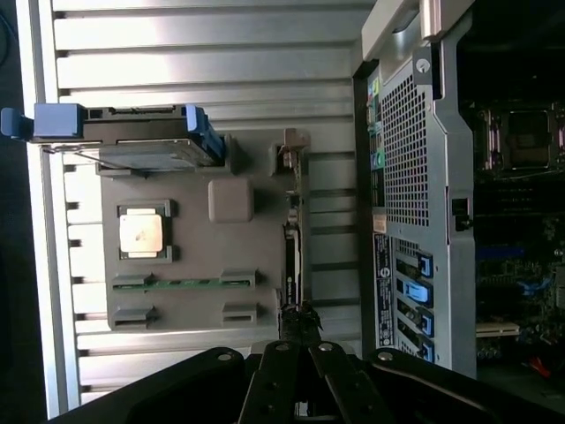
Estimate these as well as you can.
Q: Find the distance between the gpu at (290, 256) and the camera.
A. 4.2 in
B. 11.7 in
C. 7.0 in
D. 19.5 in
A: B. 11.7 in
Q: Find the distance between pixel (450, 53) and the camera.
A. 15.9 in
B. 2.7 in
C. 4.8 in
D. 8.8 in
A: D. 8.8 in
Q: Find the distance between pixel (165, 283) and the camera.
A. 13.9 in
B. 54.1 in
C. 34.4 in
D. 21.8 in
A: A. 13.9 in
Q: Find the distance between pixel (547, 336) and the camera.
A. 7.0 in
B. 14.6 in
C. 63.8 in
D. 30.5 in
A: B. 14.6 in
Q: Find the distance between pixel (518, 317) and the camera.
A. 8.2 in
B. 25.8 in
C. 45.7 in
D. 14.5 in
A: D. 14.5 in
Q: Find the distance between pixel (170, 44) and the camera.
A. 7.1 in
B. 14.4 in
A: B. 14.4 in
